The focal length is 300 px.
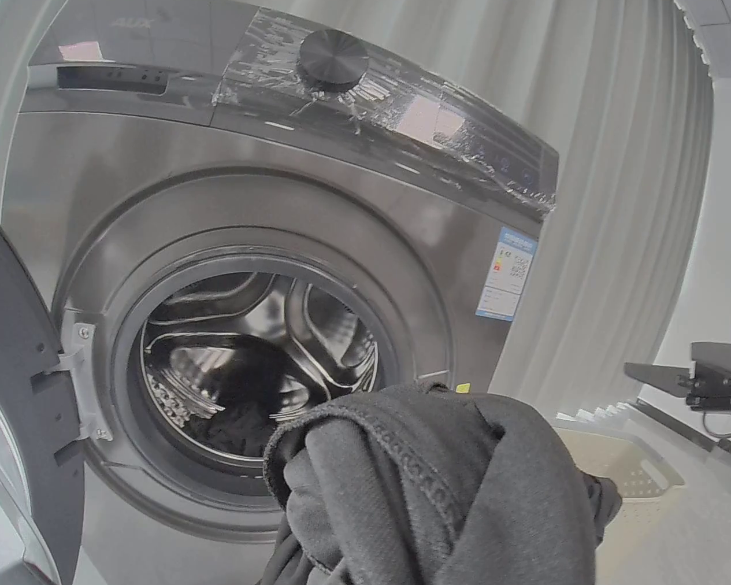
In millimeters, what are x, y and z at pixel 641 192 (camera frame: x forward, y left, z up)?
(996, -1239, 514)

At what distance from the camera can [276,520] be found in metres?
0.34

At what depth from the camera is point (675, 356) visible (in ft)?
4.67

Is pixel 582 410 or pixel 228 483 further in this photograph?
pixel 582 410

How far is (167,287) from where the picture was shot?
249mm

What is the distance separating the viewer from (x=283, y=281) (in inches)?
21.58

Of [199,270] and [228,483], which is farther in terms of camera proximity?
[228,483]

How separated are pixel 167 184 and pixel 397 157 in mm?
199

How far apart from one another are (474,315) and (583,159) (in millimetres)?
955

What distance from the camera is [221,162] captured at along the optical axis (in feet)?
0.77

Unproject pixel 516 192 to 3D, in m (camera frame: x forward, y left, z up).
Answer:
(0.300, -0.163, 0.116)

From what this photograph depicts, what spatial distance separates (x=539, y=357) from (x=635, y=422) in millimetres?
1291

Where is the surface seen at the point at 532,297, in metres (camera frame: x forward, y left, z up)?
(0.965, -0.593, -0.011)

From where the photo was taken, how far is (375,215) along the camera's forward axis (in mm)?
280

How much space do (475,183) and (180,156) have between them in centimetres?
27.3

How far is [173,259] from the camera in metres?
0.25

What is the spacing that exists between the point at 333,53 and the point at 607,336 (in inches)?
63.99

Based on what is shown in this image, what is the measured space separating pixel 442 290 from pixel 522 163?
175 mm

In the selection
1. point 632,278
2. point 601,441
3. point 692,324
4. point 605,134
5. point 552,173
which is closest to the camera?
point 552,173

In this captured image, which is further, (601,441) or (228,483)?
(601,441)

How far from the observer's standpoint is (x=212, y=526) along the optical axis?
0.32m

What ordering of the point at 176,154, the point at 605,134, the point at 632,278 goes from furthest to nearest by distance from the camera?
the point at 632,278, the point at 605,134, the point at 176,154

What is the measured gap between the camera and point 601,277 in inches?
41.12
